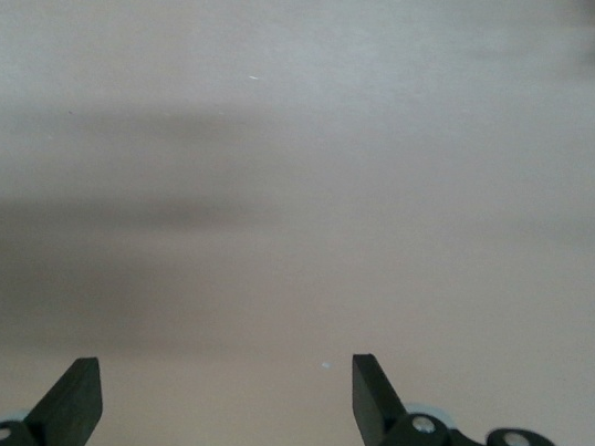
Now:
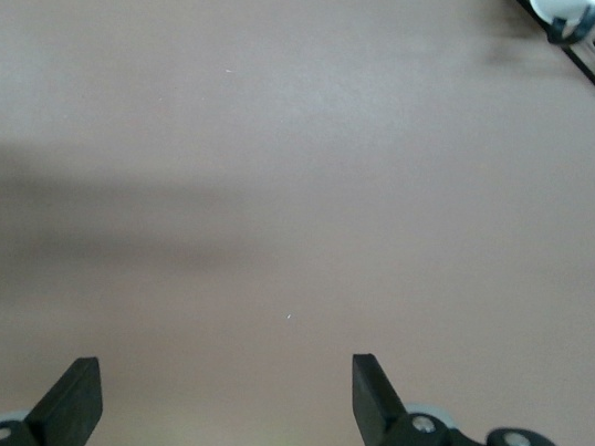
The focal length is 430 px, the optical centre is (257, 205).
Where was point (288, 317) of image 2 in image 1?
[322, 364]
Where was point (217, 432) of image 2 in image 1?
out of view
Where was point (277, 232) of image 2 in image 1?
[310, 271]
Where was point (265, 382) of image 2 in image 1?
[295, 432]
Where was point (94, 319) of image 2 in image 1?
hidden
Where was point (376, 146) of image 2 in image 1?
[436, 169]
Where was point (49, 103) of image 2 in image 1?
[29, 120]
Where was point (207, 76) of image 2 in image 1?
[224, 85]
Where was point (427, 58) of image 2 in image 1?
[508, 57]
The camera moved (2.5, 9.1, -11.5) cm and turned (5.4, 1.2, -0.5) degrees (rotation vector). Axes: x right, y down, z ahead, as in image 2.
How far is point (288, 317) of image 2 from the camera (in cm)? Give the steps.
In image 1: (322, 364)
Lens distortion: small
Corrected for the turn = (322, 364) rotated by (-5.4, -1.2, 0.5) degrees = (314, 412)
Shift in y = 412 - 317 = 95 px
Pixels from centre = 412 - 205 = 207 px
Depth = (focal length * move down - pixels from centre * move ahead) / shift = (430 * 9.1 - 207 * (-11.5)) / 95 = (3913 - (-2380.5)) / 95 = 6293.5 / 95 = 66.2 cm
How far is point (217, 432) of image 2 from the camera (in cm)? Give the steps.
In image 1: out of view, so can't triangulate
Depth: about 69.2 cm
